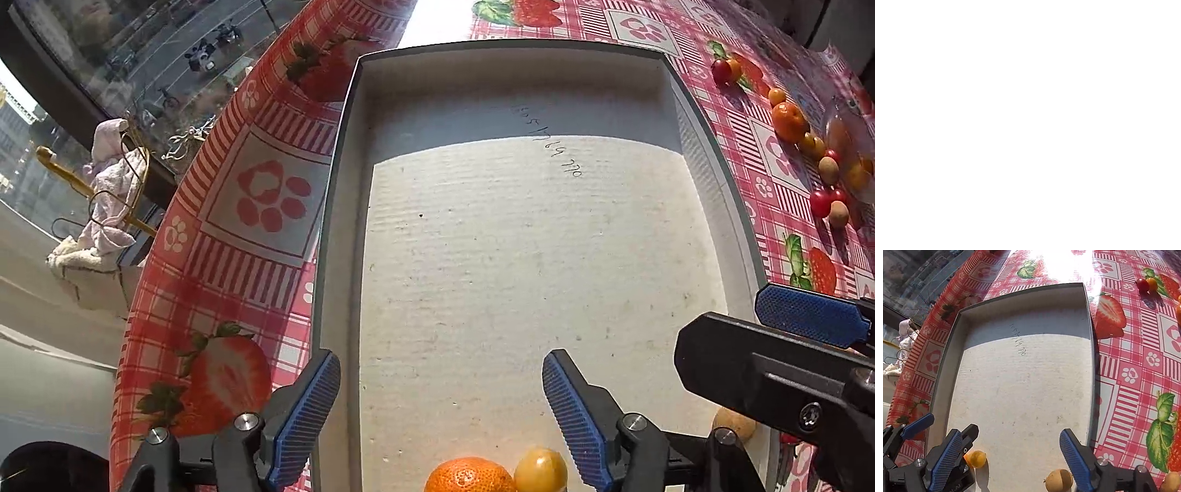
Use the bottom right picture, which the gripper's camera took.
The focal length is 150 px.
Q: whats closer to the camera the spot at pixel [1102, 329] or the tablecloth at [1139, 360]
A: the tablecloth at [1139, 360]
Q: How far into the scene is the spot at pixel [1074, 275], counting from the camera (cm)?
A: about 22.5 cm
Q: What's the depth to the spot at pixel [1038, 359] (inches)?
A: about 7.3 in
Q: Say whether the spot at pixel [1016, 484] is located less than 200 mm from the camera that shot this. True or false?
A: true
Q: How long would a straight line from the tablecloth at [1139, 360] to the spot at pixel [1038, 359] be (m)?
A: about 0.122 m
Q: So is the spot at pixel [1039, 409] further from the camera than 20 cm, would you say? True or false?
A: false
